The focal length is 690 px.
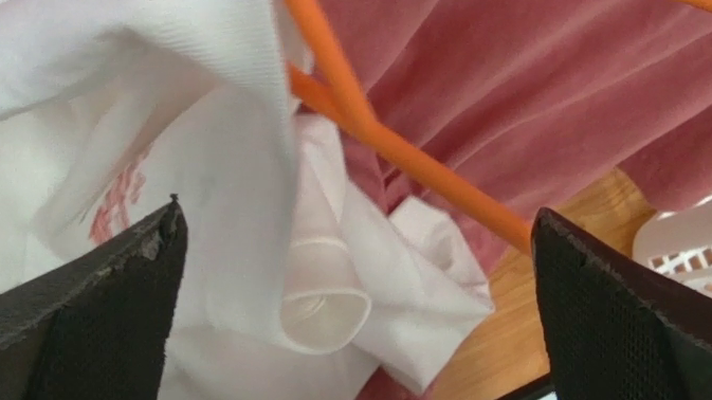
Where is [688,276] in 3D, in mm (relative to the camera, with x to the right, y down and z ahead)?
(236, 54, 491)

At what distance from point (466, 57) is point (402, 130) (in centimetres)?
7.9

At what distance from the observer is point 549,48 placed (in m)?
0.306

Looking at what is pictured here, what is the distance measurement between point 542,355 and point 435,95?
236 mm

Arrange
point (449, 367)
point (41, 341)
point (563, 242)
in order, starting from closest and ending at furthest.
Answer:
point (41, 341), point (563, 242), point (449, 367)

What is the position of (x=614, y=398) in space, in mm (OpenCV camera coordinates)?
(38, 29, 103)

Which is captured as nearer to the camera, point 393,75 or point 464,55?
point 464,55

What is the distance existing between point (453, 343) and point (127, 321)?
1.147 feet

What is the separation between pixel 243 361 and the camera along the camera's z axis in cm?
33.6

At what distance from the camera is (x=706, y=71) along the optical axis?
0.297m

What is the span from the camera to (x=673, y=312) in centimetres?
9.1

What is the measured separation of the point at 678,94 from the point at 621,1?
0.217 feet

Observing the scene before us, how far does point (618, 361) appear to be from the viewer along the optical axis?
0.330ft

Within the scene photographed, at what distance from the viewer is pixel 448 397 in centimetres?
46.2

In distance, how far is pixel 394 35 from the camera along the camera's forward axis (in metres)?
0.298

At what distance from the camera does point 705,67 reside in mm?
297

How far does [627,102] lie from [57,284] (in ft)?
0.960

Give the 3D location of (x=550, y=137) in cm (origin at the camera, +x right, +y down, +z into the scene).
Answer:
(10.5, -3.4, 36.7)

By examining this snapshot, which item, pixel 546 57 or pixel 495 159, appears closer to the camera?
pixel 546 57

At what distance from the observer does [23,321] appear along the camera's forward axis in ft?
0.284

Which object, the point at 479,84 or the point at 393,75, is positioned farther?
the point at 393,75

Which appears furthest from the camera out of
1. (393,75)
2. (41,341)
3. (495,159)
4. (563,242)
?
(495,159)

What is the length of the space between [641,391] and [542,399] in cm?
17.9
